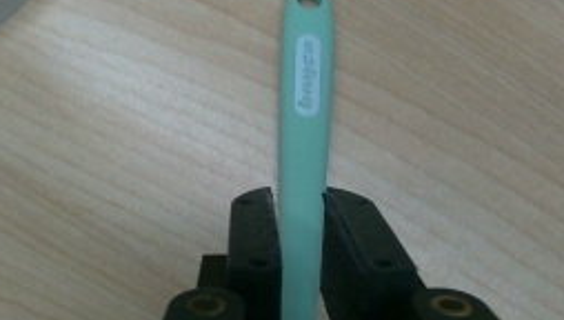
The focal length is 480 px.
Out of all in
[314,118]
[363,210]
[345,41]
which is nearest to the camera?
[363,210]

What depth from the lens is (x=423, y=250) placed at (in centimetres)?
13.9

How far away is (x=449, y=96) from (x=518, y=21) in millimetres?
33

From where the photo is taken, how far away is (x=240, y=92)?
145 mm

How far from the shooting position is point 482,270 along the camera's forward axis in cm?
13.9

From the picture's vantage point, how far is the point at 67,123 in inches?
5.49

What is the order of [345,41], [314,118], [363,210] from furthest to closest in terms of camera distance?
[345,41] > [314,118] > [363,210]

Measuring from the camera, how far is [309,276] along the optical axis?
0.367ft

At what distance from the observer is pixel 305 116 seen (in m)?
0.128

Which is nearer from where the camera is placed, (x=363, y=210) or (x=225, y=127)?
(x=363, y=210)

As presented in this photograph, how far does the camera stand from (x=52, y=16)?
0.145 metres

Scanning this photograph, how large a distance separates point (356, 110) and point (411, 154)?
0.021 meters

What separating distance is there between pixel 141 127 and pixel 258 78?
0.123ft

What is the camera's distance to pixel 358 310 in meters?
0.075

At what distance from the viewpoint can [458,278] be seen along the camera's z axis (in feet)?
0.452

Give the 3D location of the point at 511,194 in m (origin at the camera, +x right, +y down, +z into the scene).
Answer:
(0.067, 0.010, 0.144)

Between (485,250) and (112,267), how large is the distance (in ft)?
0.350

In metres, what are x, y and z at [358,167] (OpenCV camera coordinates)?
(0.022, 0.002, 0.142)

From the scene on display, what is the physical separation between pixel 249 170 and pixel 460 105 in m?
0.066

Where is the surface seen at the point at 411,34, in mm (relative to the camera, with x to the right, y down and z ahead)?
(39, -38, 151)

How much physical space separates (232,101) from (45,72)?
0.184 ft

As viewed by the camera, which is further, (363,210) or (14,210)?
(14,210)

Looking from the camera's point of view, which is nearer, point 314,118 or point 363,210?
point 363,210
